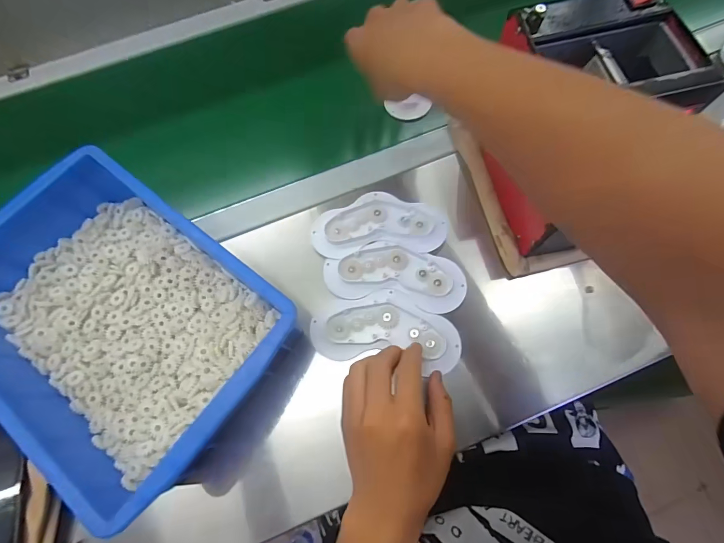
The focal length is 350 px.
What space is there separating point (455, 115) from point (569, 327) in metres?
0.343

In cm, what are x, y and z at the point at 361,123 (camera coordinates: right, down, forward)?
(-0.1, -25.4, 59.6)

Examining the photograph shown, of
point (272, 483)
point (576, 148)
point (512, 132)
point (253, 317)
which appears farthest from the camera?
point (272, 483)

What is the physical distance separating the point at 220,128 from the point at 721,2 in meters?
0.964

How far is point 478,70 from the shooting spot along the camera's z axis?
10.30 inches

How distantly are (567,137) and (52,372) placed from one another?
18.99 inches

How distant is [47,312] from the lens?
1.173 feet

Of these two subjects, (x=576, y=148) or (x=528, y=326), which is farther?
(x=528, y=326)

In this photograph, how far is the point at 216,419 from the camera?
0.866 feet

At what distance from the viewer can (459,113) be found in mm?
284

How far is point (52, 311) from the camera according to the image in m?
0.358

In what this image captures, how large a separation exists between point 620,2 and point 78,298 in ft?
1.904

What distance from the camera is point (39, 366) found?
0.331m

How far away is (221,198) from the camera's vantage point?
1.725 feet

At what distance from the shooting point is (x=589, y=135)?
21.8 cm

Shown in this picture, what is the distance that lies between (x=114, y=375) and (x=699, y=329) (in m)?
0.437

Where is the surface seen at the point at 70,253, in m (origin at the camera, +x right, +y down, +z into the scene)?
(-0.315, -0.019, 0.375)

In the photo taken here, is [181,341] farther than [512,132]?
Yes

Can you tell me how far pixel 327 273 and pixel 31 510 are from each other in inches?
13.27

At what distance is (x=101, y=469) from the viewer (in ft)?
0.928

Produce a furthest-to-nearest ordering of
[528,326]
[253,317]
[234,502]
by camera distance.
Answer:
[234,502] > [528,326] > [253,317]

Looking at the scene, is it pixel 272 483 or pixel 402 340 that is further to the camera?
pixel 272 483

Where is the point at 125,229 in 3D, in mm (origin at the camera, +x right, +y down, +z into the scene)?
(-260, -46, 382)
